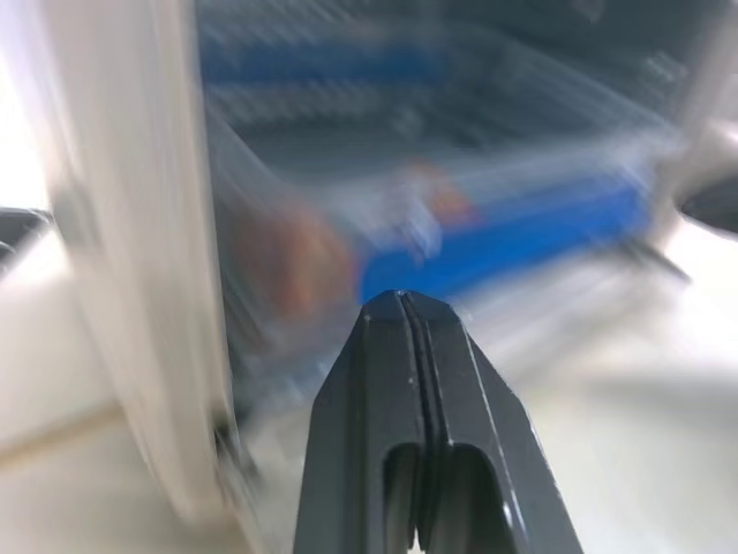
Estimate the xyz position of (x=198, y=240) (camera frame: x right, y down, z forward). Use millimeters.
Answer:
(-33, -7, 88)

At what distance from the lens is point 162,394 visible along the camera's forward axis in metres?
0.105

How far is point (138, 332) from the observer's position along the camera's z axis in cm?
9.7

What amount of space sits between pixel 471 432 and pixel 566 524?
15mm

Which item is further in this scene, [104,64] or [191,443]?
[191,443]

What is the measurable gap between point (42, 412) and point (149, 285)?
0.119m

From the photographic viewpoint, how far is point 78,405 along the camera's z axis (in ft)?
0.555

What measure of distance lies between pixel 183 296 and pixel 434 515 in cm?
6.2

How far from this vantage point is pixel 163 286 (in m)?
0.090

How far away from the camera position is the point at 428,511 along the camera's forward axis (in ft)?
0.204

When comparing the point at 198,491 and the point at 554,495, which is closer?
the point at 554,495

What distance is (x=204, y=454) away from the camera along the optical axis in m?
0.118

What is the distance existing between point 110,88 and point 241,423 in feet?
0.292

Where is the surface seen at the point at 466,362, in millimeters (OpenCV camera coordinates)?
(15, 13, 69)

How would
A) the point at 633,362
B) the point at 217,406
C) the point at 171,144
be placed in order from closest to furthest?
the point at 171,144
the point at 217,406
the point at 633,362

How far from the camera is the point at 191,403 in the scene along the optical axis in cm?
10.8

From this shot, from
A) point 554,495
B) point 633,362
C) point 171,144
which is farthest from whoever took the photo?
point 633,362

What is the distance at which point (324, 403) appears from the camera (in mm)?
66

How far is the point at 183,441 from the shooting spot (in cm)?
11.5

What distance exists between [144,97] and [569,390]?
181mm

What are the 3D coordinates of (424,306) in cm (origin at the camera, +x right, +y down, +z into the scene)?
(1.0, 0.5, 8.0)
